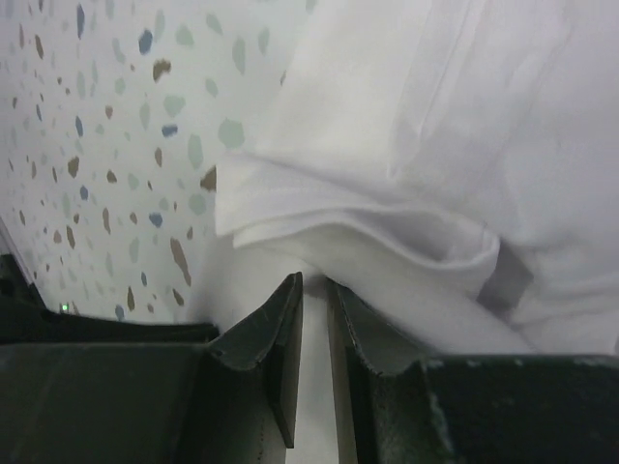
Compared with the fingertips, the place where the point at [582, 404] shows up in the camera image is lower.
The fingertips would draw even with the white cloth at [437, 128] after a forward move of 25 millimeters.
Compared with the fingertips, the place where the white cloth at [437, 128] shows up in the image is higher.
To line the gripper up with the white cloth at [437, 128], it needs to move 41 millimeters right.
